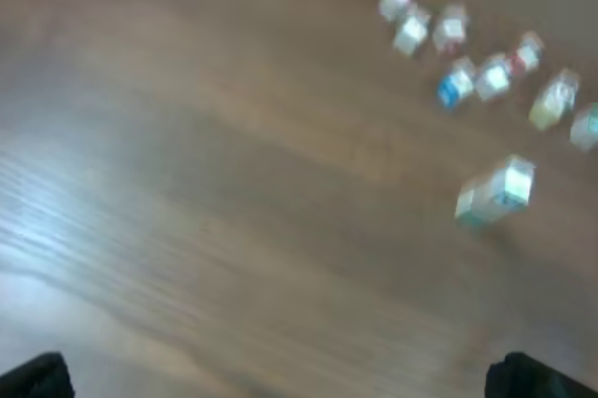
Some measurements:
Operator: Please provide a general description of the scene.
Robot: The view shows a wood-grain surface with a bright reflection on the left side. Several small, pale objects with touches of blue, red, green and yellow are grouped towards the upper right, with one larger item set slightly apart. The image is blurry, and the tips of two gripper fingers are visible at the bottom corners.
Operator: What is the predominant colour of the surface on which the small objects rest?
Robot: Brown
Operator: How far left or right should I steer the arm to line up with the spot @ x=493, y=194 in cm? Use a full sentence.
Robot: To be in line with the spot @ x=493, y=194, the fingertips should slide 22.1 centimetres to the right.
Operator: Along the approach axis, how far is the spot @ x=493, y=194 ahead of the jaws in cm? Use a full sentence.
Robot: The along-axis distance from the fingertips to the spot @ x=493, y=194 works out to 37.0 centimetres.
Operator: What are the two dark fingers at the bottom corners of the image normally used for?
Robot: Grasping and holding objects
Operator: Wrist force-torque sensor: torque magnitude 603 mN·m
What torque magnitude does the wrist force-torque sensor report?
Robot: 603 mN·m
